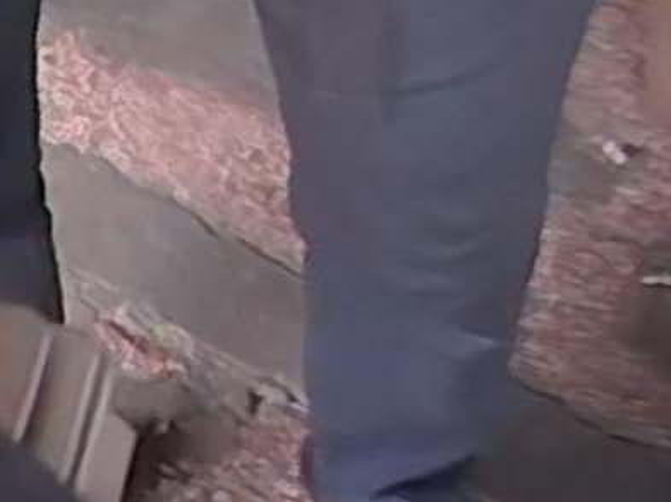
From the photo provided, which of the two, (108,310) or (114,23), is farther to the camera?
(114,23)

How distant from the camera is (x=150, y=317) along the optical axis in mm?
1113

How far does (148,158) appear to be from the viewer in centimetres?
125.1

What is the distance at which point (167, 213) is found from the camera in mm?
1203

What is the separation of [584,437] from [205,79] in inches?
20.93

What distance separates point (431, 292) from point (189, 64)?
0.775 meters

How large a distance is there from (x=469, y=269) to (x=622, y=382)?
0.501 meters

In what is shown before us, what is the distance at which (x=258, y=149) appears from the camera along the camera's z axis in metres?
1.245

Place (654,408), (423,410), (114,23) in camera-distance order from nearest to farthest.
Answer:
(423,410) < (654,408) < (114,23)

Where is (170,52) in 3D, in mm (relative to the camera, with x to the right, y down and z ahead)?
(-168, -203, 1362)

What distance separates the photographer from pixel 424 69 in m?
0.556

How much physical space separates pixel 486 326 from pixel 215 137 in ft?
2.056

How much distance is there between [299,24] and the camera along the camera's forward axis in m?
0.588

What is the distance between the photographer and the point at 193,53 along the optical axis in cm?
135.2

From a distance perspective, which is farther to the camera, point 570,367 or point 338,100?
point 570,367

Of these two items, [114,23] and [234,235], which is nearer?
[234,235]

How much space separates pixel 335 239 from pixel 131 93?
2.308ft

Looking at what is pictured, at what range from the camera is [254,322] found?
3.642 feet

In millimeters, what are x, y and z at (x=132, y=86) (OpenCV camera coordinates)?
(-199, -162, 1314)

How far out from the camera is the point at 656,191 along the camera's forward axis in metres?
1.260

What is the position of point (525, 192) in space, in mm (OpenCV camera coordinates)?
(92, -28, 652)

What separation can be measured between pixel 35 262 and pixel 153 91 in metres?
0.558

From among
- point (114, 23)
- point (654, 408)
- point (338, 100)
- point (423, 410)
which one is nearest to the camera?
point (338, 100)
